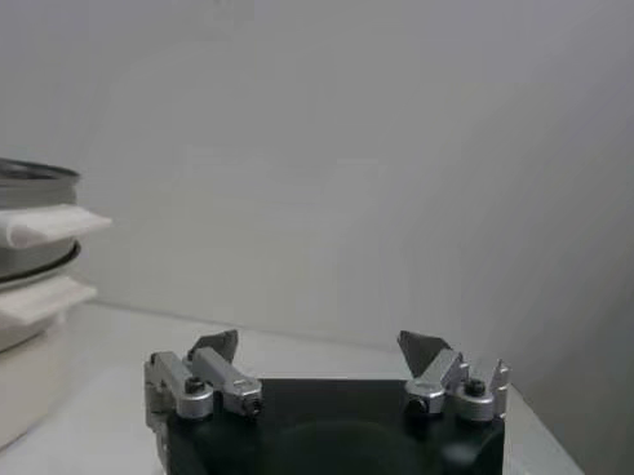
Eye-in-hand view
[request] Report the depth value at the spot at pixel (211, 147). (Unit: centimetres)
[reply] About 60.3 cm.
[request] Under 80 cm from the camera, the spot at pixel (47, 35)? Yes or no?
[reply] Yes.
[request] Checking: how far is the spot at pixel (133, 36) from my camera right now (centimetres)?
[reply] About 59.3 cm.
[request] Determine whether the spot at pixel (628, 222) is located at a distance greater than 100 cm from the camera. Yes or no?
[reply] No.
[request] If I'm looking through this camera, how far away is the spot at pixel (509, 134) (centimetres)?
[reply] About 56.7 cm.
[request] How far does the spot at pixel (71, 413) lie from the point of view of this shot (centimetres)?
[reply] About 39.2 cm.
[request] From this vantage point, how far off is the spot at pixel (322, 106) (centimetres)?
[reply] About 58.2 cm.
